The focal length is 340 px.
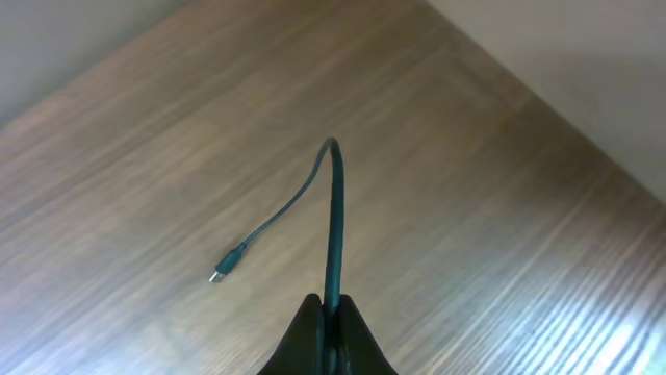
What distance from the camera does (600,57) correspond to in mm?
336

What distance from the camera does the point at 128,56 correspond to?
1.339 ft

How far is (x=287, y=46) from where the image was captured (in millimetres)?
418

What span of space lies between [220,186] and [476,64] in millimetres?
342

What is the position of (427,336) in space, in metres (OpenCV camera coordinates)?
(0.097, 0.149, 0.334)

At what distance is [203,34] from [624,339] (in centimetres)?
57.6

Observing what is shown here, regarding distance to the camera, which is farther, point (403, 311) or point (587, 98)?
point (587, 98)

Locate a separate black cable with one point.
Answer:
[333,220]

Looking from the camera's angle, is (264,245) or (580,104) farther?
(580,104)

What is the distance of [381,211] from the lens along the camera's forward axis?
0.366 m

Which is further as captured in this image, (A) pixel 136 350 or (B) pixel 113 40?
(B) pixel 113 40

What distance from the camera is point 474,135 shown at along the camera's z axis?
1.285 feet

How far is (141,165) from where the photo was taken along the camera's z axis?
1.223ft

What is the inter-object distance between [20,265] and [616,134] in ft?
2.129

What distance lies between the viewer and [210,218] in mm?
359

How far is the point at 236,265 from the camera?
0.347 meters

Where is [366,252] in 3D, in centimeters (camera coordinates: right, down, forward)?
(3.9, 6.9, 35.4)

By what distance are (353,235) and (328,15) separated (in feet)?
0.929
